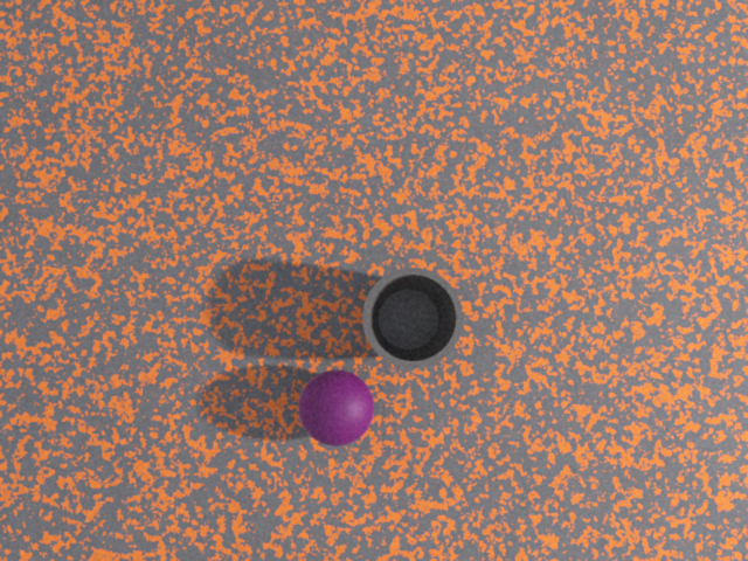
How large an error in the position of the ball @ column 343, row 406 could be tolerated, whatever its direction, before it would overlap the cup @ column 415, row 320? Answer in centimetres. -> 2 centimeters
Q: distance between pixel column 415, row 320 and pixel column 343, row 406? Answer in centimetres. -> 7 centimeters
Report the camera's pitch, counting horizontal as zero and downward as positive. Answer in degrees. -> 86 degrees
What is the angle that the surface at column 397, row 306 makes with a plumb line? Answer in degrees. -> 90 degrees
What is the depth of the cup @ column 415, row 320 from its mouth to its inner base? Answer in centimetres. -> 5 centimeters
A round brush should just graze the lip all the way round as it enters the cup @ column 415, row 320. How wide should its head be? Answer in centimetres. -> 5 centimeters
